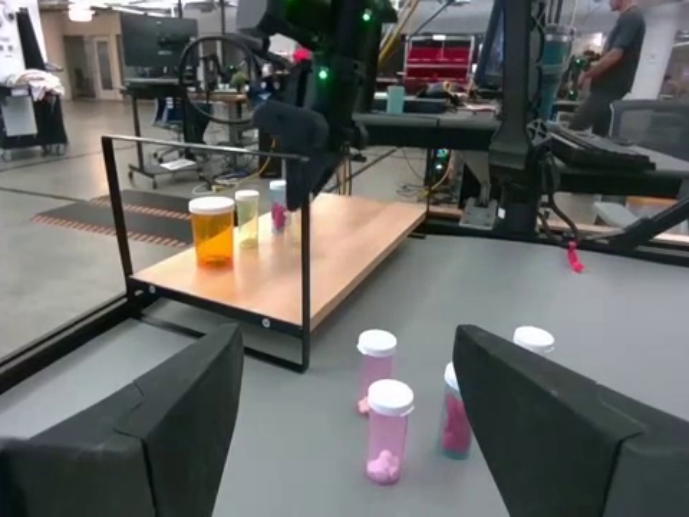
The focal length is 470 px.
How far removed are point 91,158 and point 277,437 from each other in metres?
4.59

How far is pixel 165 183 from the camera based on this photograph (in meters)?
3.46

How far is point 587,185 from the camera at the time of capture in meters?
0.97

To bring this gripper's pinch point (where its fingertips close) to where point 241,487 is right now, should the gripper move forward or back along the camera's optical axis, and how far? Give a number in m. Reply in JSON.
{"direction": "forward", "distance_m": 0.184}

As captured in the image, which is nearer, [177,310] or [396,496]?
[396,496]

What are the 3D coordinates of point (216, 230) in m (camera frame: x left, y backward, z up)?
(0.134, -0.475, 0.029)

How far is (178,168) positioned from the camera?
3.55 metres

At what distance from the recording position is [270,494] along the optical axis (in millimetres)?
290

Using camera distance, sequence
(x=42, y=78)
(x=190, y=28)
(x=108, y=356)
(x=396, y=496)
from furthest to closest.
(x=42, y=78), (x=190, y=28), (x=108, y=356), (x=396, y=496)

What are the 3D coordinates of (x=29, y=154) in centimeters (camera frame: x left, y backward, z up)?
(299.7, -417.8, 99.1)

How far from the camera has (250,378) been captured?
39.5 centimetres

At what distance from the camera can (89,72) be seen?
4.35 meters

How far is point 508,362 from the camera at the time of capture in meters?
0.09

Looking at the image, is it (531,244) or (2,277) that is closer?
(531,244)

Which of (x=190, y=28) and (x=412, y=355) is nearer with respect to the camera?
(x=412, y=355)

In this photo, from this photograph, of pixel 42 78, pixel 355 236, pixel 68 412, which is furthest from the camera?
pixel 42 78

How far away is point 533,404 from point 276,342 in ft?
1.25

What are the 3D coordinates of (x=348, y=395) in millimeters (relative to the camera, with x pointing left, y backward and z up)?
(-2, -383, -113)

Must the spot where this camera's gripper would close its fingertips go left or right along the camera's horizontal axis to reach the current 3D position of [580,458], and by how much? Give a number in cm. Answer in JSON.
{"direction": "right", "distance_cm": 3.1}

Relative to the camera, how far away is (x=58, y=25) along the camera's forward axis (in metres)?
4.19

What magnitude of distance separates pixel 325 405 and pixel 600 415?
0.32 m

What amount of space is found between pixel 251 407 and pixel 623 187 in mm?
913

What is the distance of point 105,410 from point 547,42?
27.64 inches

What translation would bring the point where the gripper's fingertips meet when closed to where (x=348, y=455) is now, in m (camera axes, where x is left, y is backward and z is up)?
(-0.001, -0.215, -0.118)

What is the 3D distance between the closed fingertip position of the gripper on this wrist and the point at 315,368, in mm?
317

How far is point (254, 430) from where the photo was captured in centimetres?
34.1

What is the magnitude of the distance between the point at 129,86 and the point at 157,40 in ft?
1.14
